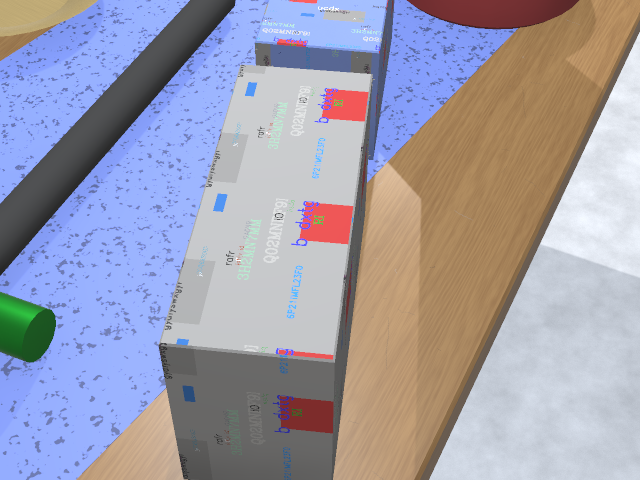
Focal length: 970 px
The box at <271, 280> has a depth from the camera of 37 centimetres.
The camera sees the surface at <297, 367> at a depth of 35 centimetres.
From where the picture was taken, the surface at <228, 222> is about 40 centimetres away.
